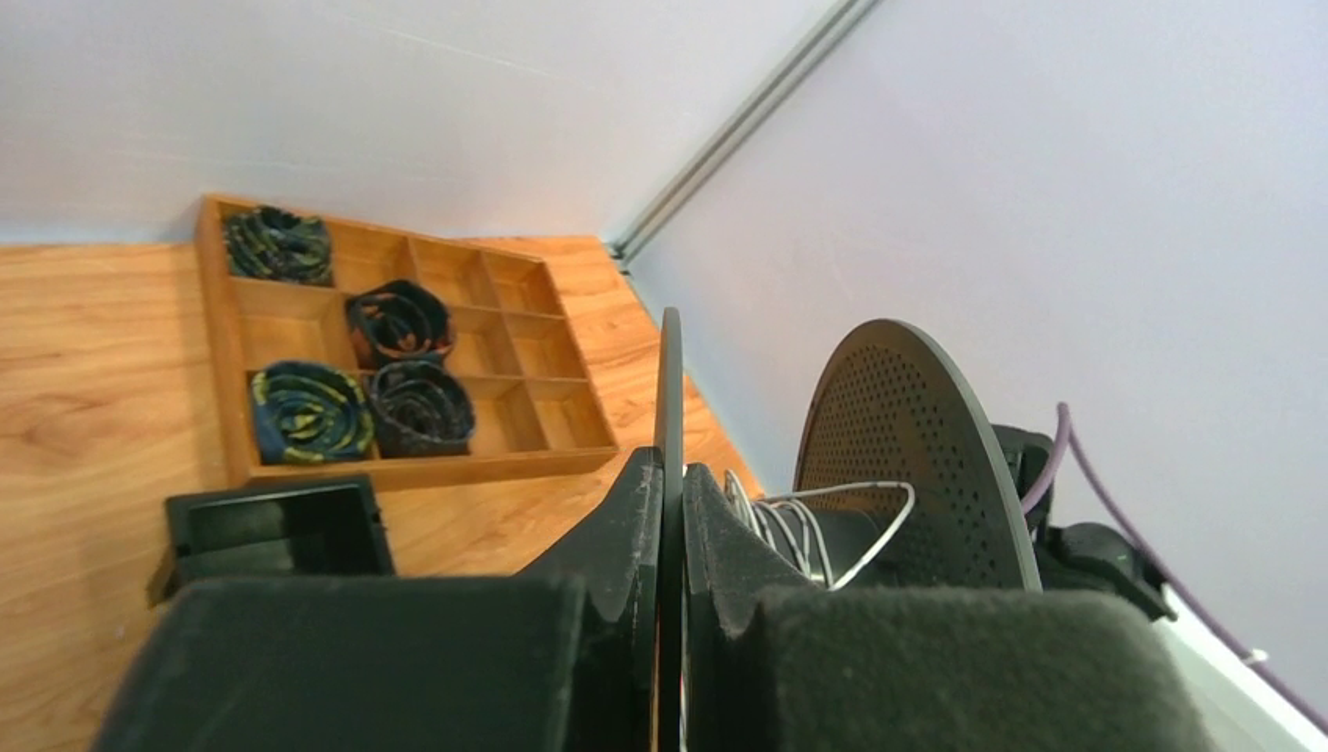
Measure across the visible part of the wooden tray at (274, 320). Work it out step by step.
Real size ~ 35.0 cm
Edge pixels: (210, 340), (579, 352)
Size in pixels = sqrt((579 - 210)**2 + (352 - 340)**2) = 369 px
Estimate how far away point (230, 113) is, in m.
0.505
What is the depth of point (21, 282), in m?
0.471
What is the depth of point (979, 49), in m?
0.757
